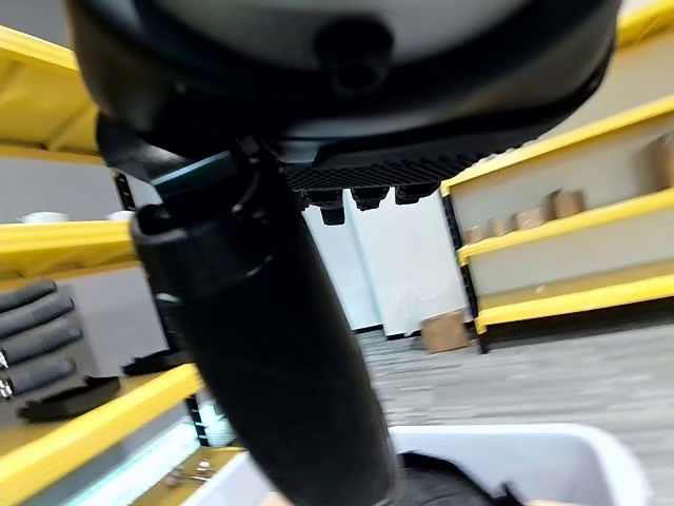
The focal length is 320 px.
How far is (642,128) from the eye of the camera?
145.3 centimetres

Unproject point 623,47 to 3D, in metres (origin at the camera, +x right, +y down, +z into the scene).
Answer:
(1.296, -0.969, 1.392)

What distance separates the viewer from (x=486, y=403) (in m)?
1.16

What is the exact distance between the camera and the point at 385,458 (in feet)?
0.29

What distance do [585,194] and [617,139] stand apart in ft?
0.91

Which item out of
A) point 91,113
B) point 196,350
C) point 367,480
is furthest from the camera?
point 91,113

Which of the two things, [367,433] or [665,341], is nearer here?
[367,433]

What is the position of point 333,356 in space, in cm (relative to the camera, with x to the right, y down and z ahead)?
(-0.1, 2.1, 7.0)

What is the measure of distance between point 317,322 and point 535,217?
1.73m

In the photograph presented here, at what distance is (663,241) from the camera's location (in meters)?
1.50

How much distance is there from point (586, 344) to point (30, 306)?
170.5 centimetres

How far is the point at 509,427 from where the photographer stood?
403 mm

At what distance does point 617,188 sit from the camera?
5.068 ft

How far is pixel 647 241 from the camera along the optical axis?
1525mm

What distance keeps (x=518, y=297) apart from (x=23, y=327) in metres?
1.81

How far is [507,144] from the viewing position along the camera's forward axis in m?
0.06

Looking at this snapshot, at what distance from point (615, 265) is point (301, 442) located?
2080 mm

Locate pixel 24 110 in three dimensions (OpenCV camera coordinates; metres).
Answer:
(-0.786, -0.386, 0.784)

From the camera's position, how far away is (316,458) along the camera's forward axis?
7.7 cm

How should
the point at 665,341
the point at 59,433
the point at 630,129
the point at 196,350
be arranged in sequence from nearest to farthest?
the point at 196,350 < the point at 59,433 < the point at 665,341 < the point at 630,129

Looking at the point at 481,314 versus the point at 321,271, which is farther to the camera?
the point at 481,314

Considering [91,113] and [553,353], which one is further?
[553,353]

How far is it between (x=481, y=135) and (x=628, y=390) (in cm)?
137.0
